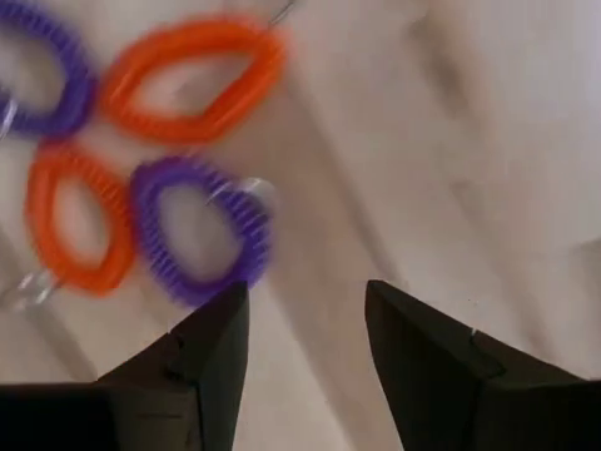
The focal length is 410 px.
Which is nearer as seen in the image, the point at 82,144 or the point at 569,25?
the point at 569,25

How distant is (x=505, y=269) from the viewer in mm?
139

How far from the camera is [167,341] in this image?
0.227ft

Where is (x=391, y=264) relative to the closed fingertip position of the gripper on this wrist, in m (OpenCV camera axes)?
(0.028, -0.005, 0.033)

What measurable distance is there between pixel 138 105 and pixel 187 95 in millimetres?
17

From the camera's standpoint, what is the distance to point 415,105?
0.13 meters

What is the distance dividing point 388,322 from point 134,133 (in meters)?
0.10

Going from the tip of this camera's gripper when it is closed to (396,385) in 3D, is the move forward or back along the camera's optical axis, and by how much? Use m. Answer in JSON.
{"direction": "back", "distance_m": 0.021}

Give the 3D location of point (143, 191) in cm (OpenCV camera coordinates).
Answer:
(-5.5, -1.2, 13.9)

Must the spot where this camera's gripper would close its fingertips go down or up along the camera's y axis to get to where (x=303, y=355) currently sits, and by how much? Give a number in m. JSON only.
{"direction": "down", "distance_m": 0.030}

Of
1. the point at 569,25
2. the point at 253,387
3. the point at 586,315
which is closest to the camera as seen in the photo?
the point at 569,25

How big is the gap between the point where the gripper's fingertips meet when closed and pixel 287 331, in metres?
0.05

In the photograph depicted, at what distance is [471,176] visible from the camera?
0.434 feet

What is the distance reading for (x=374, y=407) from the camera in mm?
158

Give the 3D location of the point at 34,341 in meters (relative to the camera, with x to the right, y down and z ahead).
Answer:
(-0.117, 0.051, 0.170)

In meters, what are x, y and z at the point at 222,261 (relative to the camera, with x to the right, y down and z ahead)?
(-0.029, 0.013, 0.148)

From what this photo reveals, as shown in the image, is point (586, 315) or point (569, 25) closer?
point (569, 25)

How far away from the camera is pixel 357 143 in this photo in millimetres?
134

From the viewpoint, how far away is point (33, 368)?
174mm

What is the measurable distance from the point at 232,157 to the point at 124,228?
0.158ft

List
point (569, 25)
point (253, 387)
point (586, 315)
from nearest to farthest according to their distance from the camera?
1. point (569, 25)
2. point (586, 315)
3. point (253, 387)

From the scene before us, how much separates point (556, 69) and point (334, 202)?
0.245 ft

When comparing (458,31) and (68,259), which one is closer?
(458,31)

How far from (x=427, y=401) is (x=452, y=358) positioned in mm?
13

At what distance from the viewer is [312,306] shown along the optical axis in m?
0.15

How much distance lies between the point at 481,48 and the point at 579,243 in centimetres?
6.8

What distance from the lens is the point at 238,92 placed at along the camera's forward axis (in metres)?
0.13
